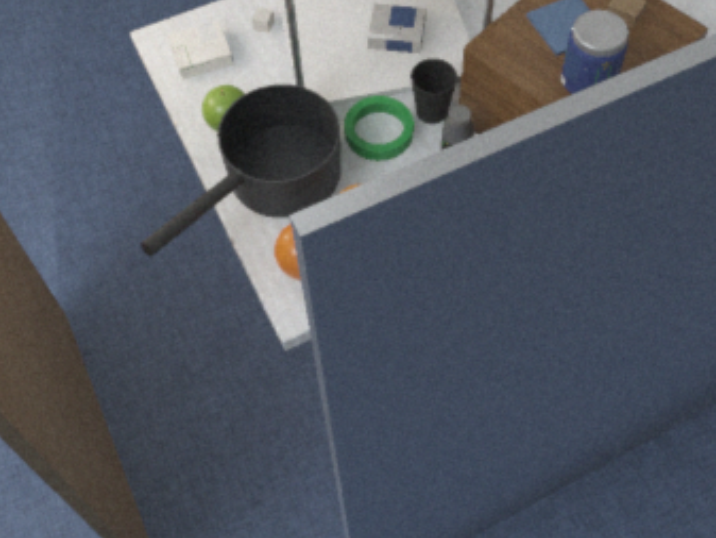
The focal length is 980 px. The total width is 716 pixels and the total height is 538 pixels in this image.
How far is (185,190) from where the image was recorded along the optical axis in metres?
2.338

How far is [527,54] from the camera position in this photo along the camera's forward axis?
1.325m

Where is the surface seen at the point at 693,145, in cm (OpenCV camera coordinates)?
(31.7, -11.6, 91.3)

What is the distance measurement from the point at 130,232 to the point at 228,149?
93.6cm

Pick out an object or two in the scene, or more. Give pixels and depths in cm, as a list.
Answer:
- pot (268, 149): 145.4 cm
- cup (434, 81): 146.0 cm

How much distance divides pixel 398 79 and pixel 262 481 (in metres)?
0.906

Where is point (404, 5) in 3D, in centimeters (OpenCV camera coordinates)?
(7.6, -42.7, 157.0)

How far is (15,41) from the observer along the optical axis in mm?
2580

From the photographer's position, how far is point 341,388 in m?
0.994

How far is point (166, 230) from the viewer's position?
125.7 centimetres

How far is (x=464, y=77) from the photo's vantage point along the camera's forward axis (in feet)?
4.531

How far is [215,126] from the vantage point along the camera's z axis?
1.435m

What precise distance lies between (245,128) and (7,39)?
1.427 meters

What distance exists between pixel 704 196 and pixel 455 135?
411 millimetres

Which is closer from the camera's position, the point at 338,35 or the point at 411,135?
the point at 411,135

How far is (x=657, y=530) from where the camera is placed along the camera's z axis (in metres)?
1.924
